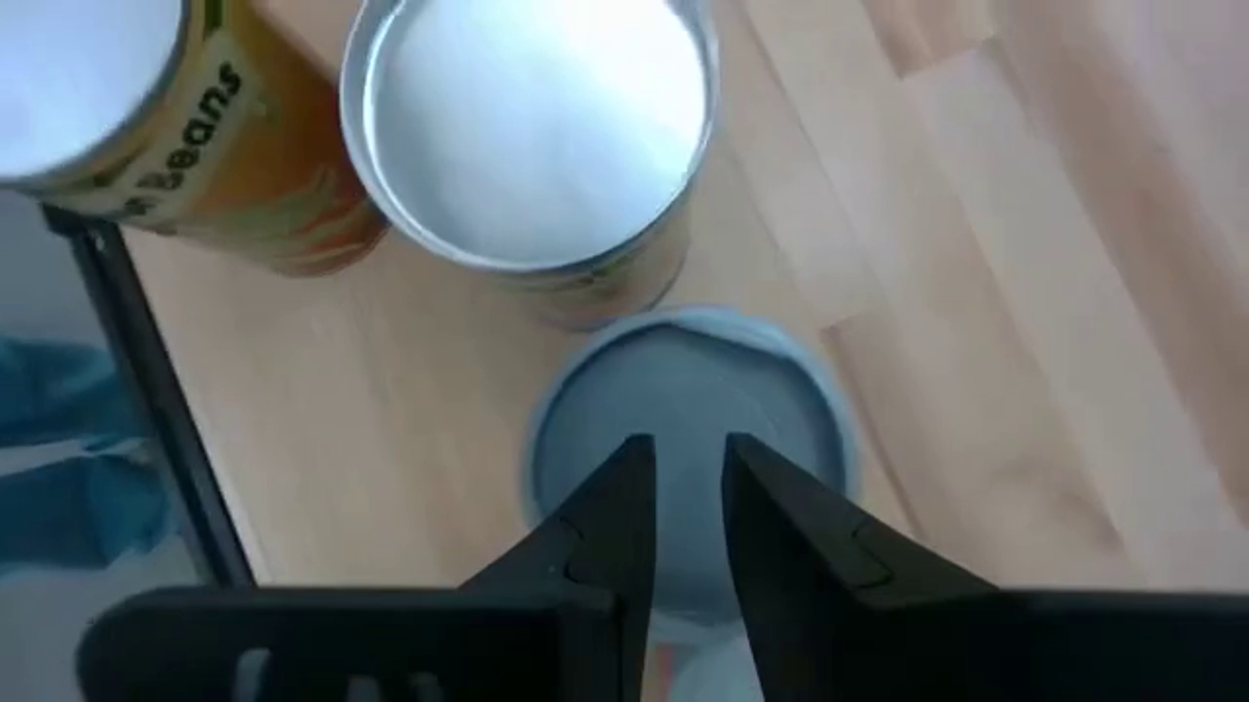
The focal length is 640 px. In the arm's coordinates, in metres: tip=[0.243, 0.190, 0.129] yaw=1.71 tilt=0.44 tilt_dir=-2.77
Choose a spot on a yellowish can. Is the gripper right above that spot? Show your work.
Yellowish can: at (170, 129)
Spot straight below the gripper: (700, 425)
Offset right in the picture ≈ -0.105 m
Offset up in the picture ≈ 0.065 m
Picture right, in the arm's axes = (cos(yaw), sin(yaw)) = (cos(1.71), sin(1.71)) = (-0.139, 0.990)
Picture up, in the arm's axes = (-sin(yaw), cos(yaw)) = (-0.990, -0.139)
Move = offset right × picture right + offset up × picture up = -0.105 × (-0.139, 0.990) + 0.065 × (-0.990, -0.139) = (-0.050, -0.113) m
Goal = tip + move = (0.243, 0.190) + (-0.050, -0.113) = (0.193, 0.077) m
Length of the move = √((-0.050)² + (-0.113)²) = 0.124 m
Lined up (within 0.02 m)? 0.124 ≥ 0.02, so no
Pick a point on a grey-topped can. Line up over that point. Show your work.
Grey-topped can: at (527, 106)
Spot straight below the gripper: (700, 425)
Offset right in the picture ≈ -0.029 m
Offset up in the picture ≈ 0.063 m
Picture right, in the arm's axes = (cos(yaw), sin(yaw)) = (cos(1.71), sin(1.71)) = (-0.139, 0.990)
Picture up, in the arm's axes = (-sin(yaw), cos(yaw)) = (-0.990, -0.139)
Move = offset right × picture right + offset up × picture up = -0.029 × (-0.139, 0.990) + 0.063 × (-0.990, -0.139) = (-0.058, -0.037) m
Goal = tip + move = (0.243, 0.190) + (-0.058, -0.037) = (0.185, 0.153) m
Length of the move = √((-0.058)² + (-0.037)²) = 0.069 m
Lined up before moving (within 0.02 m)? 0.069 ≥ 0.02, so no
